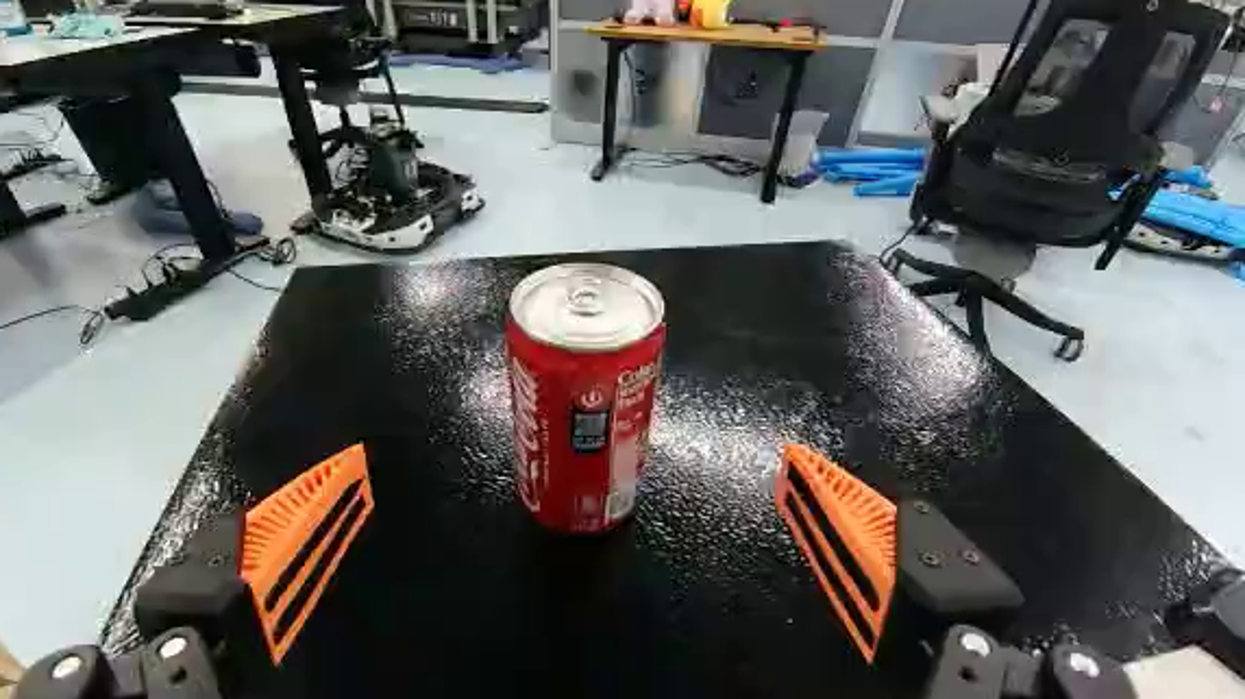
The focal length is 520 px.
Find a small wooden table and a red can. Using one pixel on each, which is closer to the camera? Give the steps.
Small wooden table: at (706, 38), depth ≈ 218.8 cm
Red can: at (590, 399), depth ≈ 18.2 cm
Compare the depths: 18.2 < 218.8
Closer: red can
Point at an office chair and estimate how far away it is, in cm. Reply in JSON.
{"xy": [1082, 94], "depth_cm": 122.5}
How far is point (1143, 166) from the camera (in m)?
1.290
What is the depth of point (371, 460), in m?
0.255
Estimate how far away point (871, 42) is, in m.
2.542
